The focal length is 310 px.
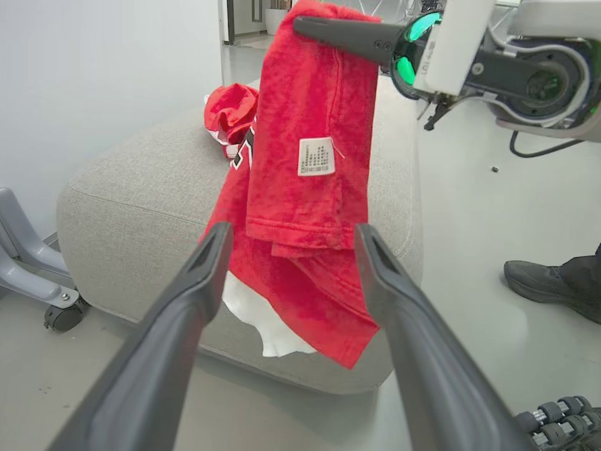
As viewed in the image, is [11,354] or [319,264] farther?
[11,354]

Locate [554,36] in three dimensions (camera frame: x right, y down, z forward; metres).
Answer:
(0.136, -0.101, 0.159)

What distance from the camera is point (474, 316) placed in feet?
2.409

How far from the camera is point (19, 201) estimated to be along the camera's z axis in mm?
609

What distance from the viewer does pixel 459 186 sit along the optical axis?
1268 mm

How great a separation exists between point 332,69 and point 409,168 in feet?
1.191

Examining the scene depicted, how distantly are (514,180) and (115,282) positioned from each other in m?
1.543

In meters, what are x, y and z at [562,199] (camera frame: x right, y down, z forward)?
(1.062, -0.106, 1.260)

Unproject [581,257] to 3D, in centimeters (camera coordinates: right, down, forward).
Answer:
(71.5, 8.2, 79.1)

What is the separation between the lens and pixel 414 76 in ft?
0.610

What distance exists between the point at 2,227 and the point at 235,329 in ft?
1.857

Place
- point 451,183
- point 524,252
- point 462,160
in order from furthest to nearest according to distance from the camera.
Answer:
point 462,160, point 451,183, point 524,252

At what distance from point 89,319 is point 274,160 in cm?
62.2

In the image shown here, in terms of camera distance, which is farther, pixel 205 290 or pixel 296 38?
pixel 296 38

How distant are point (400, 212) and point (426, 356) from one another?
37.1 centimetres

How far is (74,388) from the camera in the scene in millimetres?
505

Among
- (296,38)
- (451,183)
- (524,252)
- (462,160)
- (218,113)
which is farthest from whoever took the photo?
(462,160)

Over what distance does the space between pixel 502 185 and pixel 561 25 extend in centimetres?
136.0

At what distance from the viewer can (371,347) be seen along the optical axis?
1.263ft

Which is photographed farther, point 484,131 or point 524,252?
point 484,131

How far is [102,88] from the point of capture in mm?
737

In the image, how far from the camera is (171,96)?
996mm

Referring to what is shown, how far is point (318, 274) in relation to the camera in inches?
10.46
